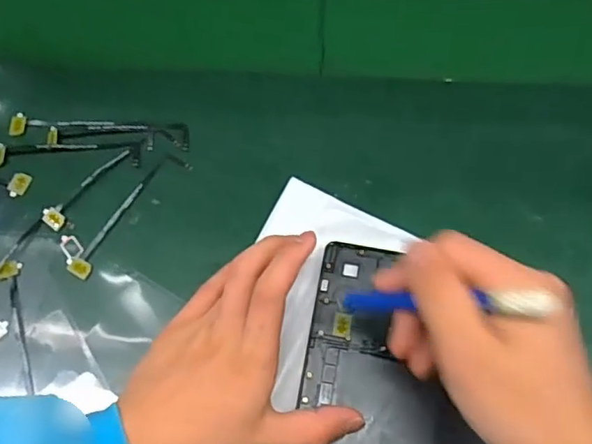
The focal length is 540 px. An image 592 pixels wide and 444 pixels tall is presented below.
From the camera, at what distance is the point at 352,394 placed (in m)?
0.321

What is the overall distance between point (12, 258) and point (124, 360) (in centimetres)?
10.4

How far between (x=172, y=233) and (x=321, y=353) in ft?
0.426

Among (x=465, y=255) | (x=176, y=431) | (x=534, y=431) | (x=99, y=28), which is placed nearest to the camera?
(x=534, y=431)

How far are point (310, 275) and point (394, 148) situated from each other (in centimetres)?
11.6

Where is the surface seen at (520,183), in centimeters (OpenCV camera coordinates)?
(15.8, -2.7, 38.4)

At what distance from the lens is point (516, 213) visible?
1.212ft

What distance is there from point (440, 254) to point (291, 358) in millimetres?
128

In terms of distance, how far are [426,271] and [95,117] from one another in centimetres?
27.9

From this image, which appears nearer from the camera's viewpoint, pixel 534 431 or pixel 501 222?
pixel 534 431

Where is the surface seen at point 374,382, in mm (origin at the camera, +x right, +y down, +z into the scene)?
(47, 96, 323)

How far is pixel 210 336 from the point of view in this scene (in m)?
0.300

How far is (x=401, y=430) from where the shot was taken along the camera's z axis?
1.023ft

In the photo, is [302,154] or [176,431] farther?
[302,154]

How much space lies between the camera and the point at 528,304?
21.3cm

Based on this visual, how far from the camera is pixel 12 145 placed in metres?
0.391

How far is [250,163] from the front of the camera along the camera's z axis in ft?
1.280

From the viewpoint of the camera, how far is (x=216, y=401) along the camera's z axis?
27.6cm

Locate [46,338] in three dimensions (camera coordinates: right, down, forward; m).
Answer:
(-0.155, 0.072, 0.337)

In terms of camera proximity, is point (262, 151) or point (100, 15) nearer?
point (262, 151)

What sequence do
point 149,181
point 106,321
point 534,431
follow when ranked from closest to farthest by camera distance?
point 534,431
point 106,321
point 149,181

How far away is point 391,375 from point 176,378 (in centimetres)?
12.6

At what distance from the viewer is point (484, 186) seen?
1.252 feet
